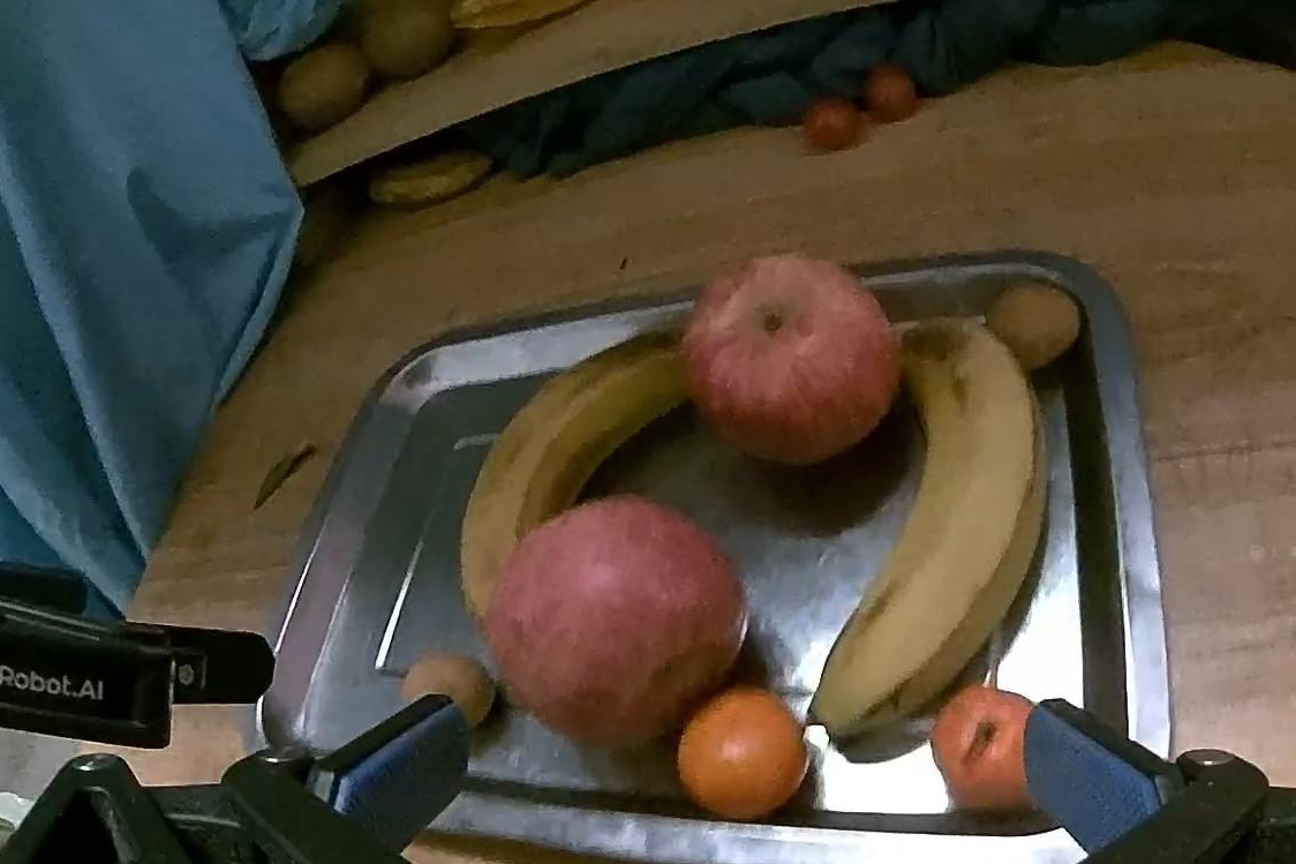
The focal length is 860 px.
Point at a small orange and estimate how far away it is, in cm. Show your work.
Position in the image: (738, 749)
Edge pixels: (689, 794), (794, 716)
Size in the image = √((794 − 689)² + (794 − 716)²) = 131 px
Real size ≈ 3.3 cm
Distance from the camera = focal length × real size ÷ size in the image = 860 × 3.3 ÷ 131 = 21.7 cm
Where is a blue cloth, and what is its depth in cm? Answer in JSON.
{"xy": [59, 212], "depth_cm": 31.7}
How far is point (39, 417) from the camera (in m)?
0.331
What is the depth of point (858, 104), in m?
0.382
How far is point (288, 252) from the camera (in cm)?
45.2
